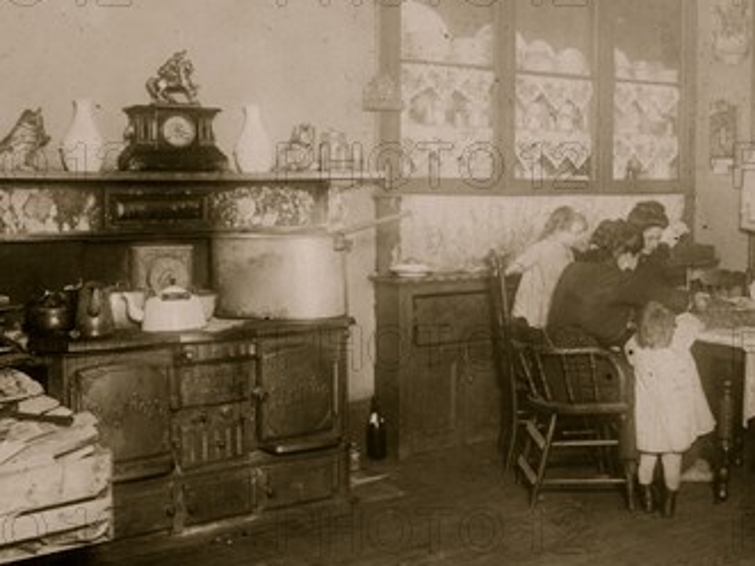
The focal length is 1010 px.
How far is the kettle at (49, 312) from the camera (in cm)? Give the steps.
Edges: (23, 312), (74, 312)
Real size ≈ 20.3 cm
Apparent size = 74 − 23 = 51 px
Depth = focal length × real size ÷ apparent size = 1010 × 20.3 ÷ 51 = 402.0 cm
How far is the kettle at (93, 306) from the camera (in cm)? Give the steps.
Edges: (93, 282), (93, 338)
Real size ≈ 22.4 cm
Apparent size = 338 − 282 = 56 px
Depth = focal length × real size ÷ apparent size = 1010 × 22.4 ÷ 56 = 404.0 cm
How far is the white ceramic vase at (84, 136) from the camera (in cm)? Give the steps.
Edges: (82, 98), (82, 173)
Real size ≈ 33.5 cm
Apparent size = 173 − 98 = 75 px
Depth = focal length × real size ÷ apparent size = 1010 × 33.5 ÷ 75 = 451.1 cm
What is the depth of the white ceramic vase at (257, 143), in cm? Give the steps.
Edges: (254, 104), (254, 175)
Real size ≈ 34.9 cm
Apparent size = 175 − 104 = 71 px
Depth = focal length × real size ÷ apparent size = 1010 × 34.9 ÷ 71 = 496.5 cm
